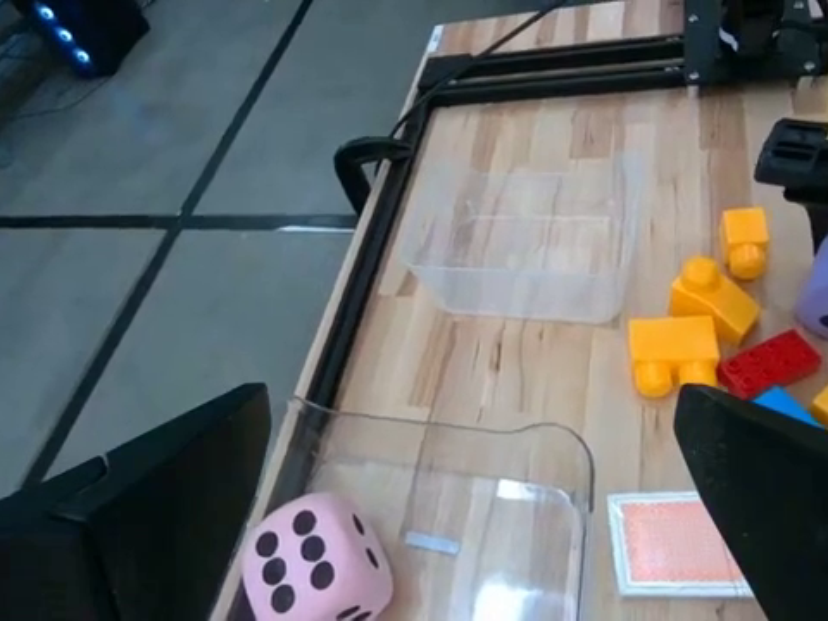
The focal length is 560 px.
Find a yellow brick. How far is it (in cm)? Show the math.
Position in the image: (706, 294)
Edges: (676, 279), (756, 317)
Size in the image = √((756 − 676)² + (317 − 279)²) = 89 px
Real size ≈ 6.8 cm
Depth = focal length × real size ÷ size in the image = 560 × 6.8 ÷ 89 = 42.8 cm
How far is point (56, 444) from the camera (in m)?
1.695
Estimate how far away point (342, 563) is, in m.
0.360
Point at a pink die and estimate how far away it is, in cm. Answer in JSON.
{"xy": [314, 568], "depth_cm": 36.1}
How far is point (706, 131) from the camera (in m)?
0.584
